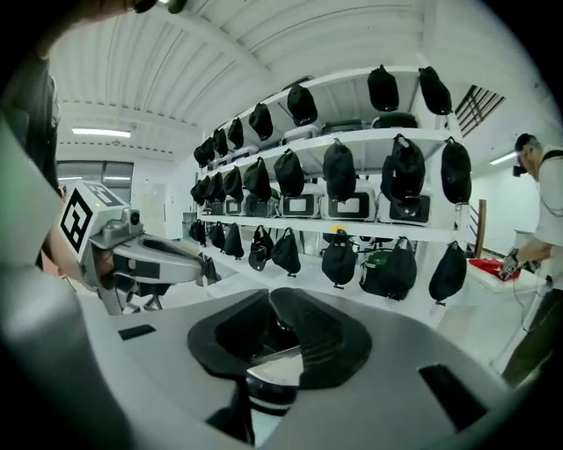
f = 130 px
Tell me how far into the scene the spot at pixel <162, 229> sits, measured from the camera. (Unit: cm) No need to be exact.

Looks like 293 cm.

